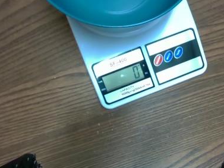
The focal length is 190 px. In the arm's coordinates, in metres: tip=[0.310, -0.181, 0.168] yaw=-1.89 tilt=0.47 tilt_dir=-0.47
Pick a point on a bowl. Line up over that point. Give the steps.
Bowl: pixel (115, 5)
Where the gripper would land: (122, 123)
Offset right in the image: about -0.012 m
Offset up in the image: about 0.154 m
Image right, in the arm's axes = (cos(yaw), sin(yaw)) = (cos(-1.89), sin(-1.89)) = (-0.314, -0.949)
Image up, in the arm's axes = (-sin(yaw), cos(yaw)) = (0.949, -0.314)
Move = offset right * image right + offset up * image up = -0.012 * (-0.314, -0.949) + 0.154 * (0.949, -0.314) = (0.150, -0.037) m
Goal = tip + move = (0.310, -0.181) + (0.150, -0.037) = (0.460, -0.218) m
Distance to move = sqrt(0.150^2 + (-0.037)^2) = 0.154 m
Lined up to begin with (within 0.02 m)? 0.154 >= 0.02, so no
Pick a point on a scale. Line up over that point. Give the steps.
Scale: pixel (144, 73)
Where the gripper would land: (122, 123)
Offset right in the image: about 0.027 m
Offset up in the image: about 0.066 m
Image right, in the arm's axes = (cos(yaw), sin(yaw)) = (cos(-1.89), sin(-1.89)) = (-0.314, -0.949)
Image up, in the arm's axes = (-sin(yaw), cos(yaw)) = (0.949, -0.314)
Move = offset right * image right + offset up * image up = 0.027 * (-0.314, -0.949) + 0.066 * (0.949, -0.314) = (0.054, -0.046) m
Goal = tip + move = (0.310, -0.181) + (0.054, -0.046) = (0.364, -0.227) m
Distance to move = sqrt(0.054^2 + (-0.046)^2) = 0.071 m
Lined up to begin with (within 0.02 m)? 0.071 >= 0.02, so no
